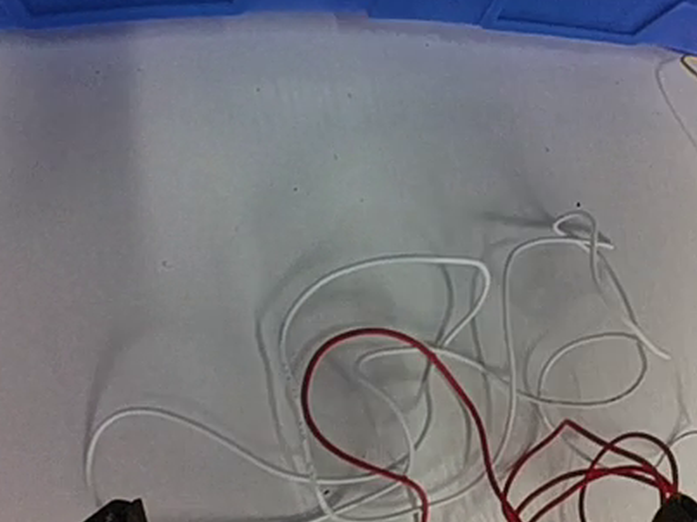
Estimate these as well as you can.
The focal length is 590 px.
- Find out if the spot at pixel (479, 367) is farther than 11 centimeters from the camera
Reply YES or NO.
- YES
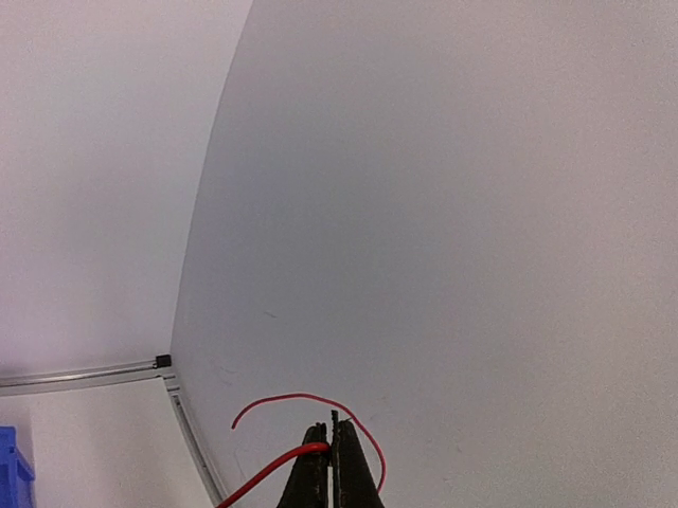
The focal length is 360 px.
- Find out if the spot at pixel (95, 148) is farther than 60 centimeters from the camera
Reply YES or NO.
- NO
